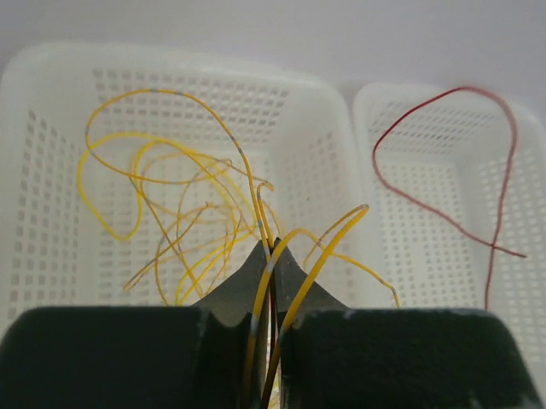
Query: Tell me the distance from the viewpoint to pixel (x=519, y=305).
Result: 39.2 cm
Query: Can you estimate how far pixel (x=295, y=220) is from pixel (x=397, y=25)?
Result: 19.7 cm
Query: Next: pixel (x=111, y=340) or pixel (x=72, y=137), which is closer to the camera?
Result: pixel (x=111, y=340)
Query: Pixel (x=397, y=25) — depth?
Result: 26.5 cm
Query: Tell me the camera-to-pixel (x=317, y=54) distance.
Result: 29.3 cm
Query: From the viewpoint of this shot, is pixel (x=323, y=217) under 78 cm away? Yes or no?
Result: yes
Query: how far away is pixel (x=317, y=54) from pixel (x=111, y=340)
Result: 30.9 cm
